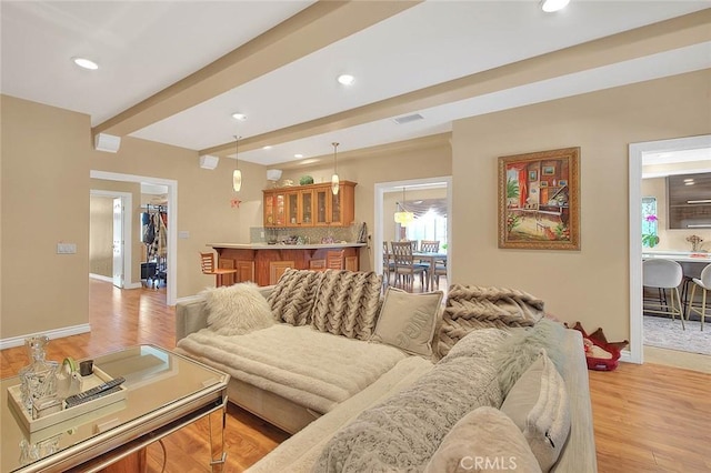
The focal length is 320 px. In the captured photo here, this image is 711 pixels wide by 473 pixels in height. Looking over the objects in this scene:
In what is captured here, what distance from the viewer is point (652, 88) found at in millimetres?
2910

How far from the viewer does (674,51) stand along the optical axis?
2.46m

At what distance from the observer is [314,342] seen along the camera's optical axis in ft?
7.04

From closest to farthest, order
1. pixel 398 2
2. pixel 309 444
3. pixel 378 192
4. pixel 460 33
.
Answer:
pixel 309 444 < pixel 398 2 < pixel 460 33 < pixel 378 192

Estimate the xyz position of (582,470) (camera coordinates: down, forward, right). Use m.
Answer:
(0.50, 0.68, 0.49)

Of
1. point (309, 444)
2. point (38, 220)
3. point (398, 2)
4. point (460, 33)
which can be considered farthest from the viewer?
point (38, 220)

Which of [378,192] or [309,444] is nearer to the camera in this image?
[309,444]

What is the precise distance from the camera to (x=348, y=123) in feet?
12.3

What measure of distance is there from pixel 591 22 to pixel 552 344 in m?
2.12

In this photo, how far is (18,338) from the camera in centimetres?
336

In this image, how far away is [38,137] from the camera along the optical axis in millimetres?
3461

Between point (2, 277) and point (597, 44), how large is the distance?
18.8 feet

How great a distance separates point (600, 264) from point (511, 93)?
1897 mm

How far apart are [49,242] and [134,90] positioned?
79.4 inches

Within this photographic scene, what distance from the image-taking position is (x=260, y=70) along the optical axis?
2.47 meters

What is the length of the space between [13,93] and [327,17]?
11.7ft

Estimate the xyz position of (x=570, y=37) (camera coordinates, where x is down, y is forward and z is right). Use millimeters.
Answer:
(-1405, 2246, 1514)

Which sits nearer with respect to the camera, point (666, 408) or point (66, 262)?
point (666, 408)

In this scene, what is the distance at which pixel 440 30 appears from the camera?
2170 millimetres

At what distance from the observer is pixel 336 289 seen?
2.50 m

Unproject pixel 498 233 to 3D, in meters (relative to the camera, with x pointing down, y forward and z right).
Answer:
(-0.03, 3.66, 1.64)

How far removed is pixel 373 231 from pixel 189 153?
3371 millimetres
